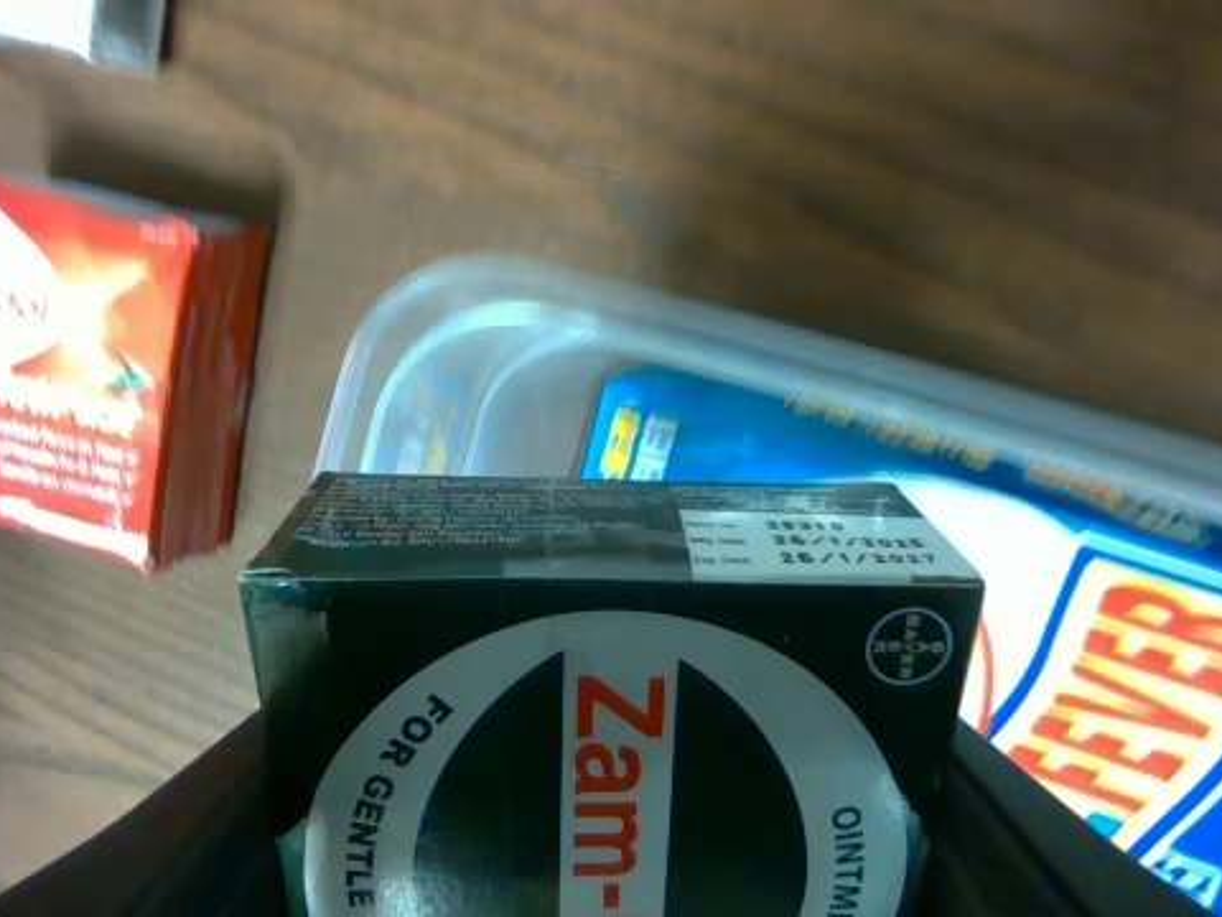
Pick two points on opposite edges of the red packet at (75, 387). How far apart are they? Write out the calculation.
Real size: about 8.2 cm
Opposite edges: (56, 535), (102, 191)
Size in pixels = sqrt((102 - 56)^2 + (535 - 191)^2) = 347 px
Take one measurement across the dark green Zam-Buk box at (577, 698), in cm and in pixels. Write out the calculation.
Real size: about 5.9 cm
Opposite edges: (261, 693), (956, 704)
Size in pixels = sqrt((956 - 261)^2 + (704 - 693)^2) = 695 px
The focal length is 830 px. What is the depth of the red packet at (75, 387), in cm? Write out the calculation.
Distance from the camera = focal length * real size / size in pixels = 830 * 8.2 / 347 = 19.6 cm
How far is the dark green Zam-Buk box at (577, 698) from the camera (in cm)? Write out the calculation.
Distance from the camera = focal length * real size / size in pixels = 830 * 5.9 / 695 = 7.0 cm
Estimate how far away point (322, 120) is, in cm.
20.4
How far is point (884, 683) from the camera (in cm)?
7.0
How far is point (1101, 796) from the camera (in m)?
0.156
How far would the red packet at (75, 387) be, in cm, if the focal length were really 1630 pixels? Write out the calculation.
Distance from the camera = focal length * real size / size in pixels = 1630 * 8.2 / 347 = 38.5 cm
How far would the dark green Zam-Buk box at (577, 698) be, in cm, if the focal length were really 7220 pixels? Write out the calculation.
Distance from the camera = focal length * real size / size in pixels = 7220 * 5.9 / 695 = 61.3 cm
